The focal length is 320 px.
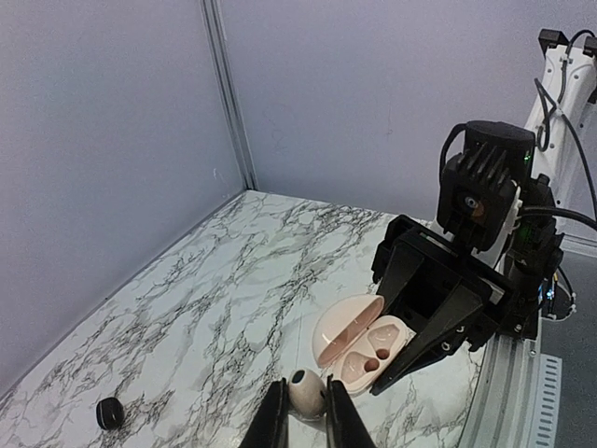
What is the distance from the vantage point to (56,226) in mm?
508

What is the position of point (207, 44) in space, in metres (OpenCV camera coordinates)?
(-0.262, -0.504, 0.726)

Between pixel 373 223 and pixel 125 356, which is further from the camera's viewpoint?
pixel 373 223

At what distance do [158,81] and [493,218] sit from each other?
0.759 meters

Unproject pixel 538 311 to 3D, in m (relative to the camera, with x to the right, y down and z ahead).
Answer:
(0.381, 0.131, 0.403)

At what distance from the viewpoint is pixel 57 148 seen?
0.481 m

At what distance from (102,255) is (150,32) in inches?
20.93

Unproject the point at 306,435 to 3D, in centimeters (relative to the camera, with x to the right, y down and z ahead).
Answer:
(0.3, 25.4, 33.4)

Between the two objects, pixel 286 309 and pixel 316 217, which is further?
pixel 316 217

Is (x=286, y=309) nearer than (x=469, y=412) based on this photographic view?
No

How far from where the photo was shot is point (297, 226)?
2.380ft

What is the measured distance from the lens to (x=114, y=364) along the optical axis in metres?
0.455

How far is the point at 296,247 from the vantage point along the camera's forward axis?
0.658m

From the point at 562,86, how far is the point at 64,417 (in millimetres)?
840

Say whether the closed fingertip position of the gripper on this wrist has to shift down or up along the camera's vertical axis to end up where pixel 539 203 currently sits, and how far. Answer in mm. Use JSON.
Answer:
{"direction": "up", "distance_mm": 78}

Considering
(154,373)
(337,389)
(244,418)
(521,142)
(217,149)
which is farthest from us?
(217,149)

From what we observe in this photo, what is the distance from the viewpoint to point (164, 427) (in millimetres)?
355

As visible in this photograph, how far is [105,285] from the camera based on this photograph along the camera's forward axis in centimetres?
62.8

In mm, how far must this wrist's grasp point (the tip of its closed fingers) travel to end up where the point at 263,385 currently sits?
357

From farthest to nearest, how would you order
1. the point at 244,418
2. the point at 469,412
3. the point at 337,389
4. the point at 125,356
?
1. the point at 125,356
2. the point at 244,418
3. the point at 469,412
4. the point at 337,389

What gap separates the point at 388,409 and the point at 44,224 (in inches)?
26.99

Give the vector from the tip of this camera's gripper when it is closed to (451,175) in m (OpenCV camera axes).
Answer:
(0.066, -0.078, 0.038)

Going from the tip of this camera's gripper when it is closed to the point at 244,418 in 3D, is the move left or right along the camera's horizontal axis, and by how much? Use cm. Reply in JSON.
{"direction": "left", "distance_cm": 8.0}

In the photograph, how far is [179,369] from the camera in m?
0.441

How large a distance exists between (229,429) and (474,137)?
426 millimetres

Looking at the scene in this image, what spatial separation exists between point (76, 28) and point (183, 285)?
595 mm

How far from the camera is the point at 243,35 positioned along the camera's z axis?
2.284 feet
